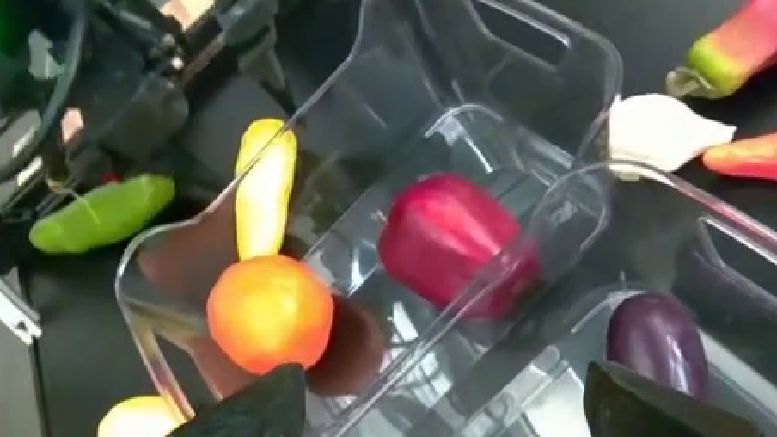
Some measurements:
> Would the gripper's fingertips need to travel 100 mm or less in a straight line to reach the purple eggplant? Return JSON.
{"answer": false}
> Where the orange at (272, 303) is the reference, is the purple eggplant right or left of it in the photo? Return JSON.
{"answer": "right"}
